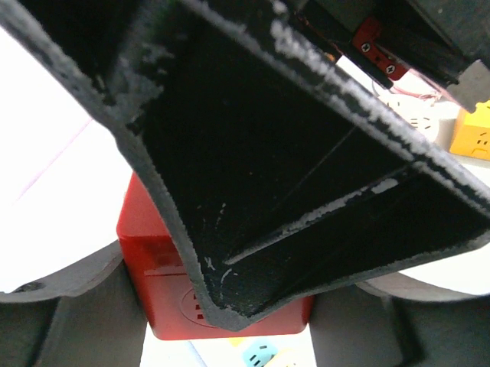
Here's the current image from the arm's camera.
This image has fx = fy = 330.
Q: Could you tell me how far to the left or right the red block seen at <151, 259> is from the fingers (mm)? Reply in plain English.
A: Something like 21 mm to the left.
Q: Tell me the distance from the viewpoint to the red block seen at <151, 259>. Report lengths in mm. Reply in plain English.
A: Maybe 90 mm.
